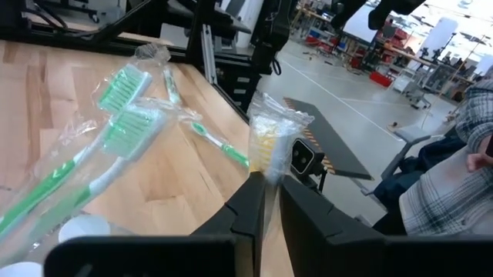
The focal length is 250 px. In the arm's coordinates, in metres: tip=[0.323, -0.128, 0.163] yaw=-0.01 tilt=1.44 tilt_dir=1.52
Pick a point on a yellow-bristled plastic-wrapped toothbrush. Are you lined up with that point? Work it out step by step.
Yellow-bristled plastic-wrapped toothbrush: at (271, 146)
Going straight down, the gripper lands at: (271, 184)
Gap right in the image ≈ -0.005 m
Gap up in the image ≈ 0.007 m
Image right, in the arm's axes = (cos(yaw), sin(yaw)) = (cos(-0.01), sin(-0.01)) = (1.000, -0.010)
Image up, in the arm's axes = (-sin(yaw), cos(yaw)) = (0.010, 1.000)
Move = gap right · image right + gap up · image up = -0.005 · (1.000, -0.010) + 0.007 · (0.010, 1.000) = (-0.005, 0.007) m
Goal = tip + move = (0.323, -0.128) + (-0.005, 0.007) = (0.318, -0.121) m
Length of the move = √((-0.005)² + 0.007²) = 0.009 m
Lined up (within 0.02 m)? 0.009 < 0.02, so yes
